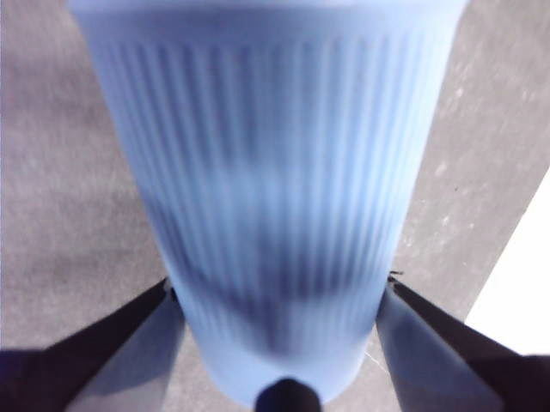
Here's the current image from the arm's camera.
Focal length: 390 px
Measure the straight-line distance from the cup at (267, 197) to the spot at (510, 146).
(A) 220 centimeters (B) 103 centimeters (C) 48 centimeters
=> C
How far does the cup at (267, 197) lie from the point of view of this shot? Round it.
=> 7 centimeters
distance from camera to the spot at (216, 232)?
(A) 14 centimeters (B) 7 centimeters
=> B
Find the depth of the spot at (510, 146).
(A) 24 centimeters (B) 46 centimeters (C) 13 centimeters (D) 87 centimeters
=> B
